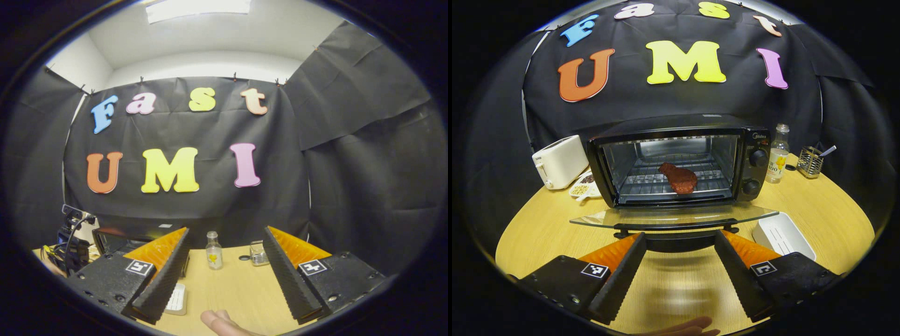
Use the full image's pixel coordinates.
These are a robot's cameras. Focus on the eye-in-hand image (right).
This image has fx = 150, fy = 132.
[request] Estimate depth: pixel [679, 142].
[reply] 0.458 m
[request] Estimate depth: the meat located at [679, 178].
[reply] 0.301 m
[request] Estimate depth: pixel [646, 242].
[reply] 0.128 m
[request] Estimate depth: pixel [722, 231].
[reply] 0.127 m
[request] Estimate depth: pixel [586, 211].
[reply] 0.314 m
[request] Estimate depth: pixel [622, 110].
[reply] 0.536 m
